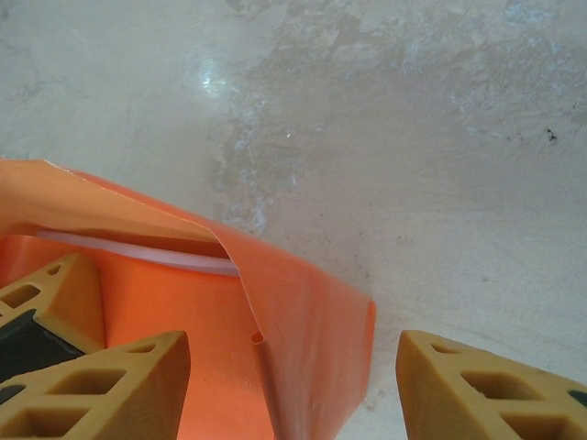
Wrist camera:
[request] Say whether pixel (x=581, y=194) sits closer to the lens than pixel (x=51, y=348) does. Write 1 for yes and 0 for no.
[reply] 0
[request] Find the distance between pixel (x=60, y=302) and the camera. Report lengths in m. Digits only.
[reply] 0.121
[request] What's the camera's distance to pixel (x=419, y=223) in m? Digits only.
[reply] 0.256
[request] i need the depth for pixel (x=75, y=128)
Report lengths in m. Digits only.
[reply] 0.405
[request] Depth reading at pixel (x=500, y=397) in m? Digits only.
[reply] 0.072
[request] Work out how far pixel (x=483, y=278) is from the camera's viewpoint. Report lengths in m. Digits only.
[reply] 0.234
